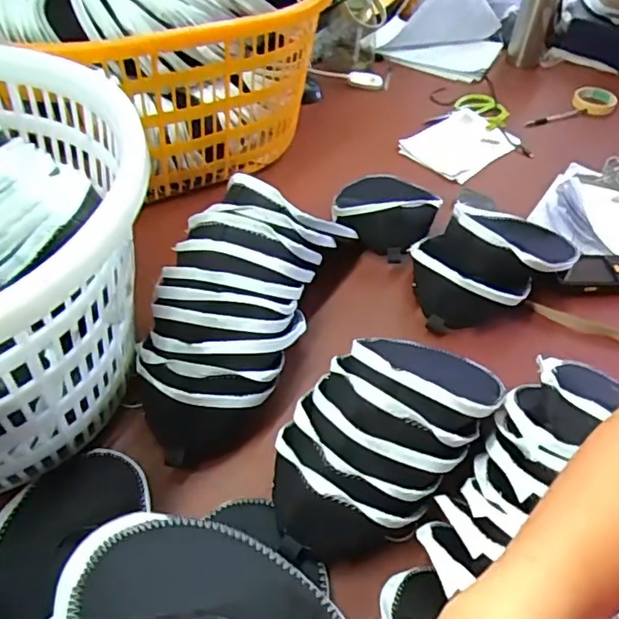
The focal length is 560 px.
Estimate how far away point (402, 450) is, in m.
0.531
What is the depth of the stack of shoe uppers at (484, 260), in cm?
82.8
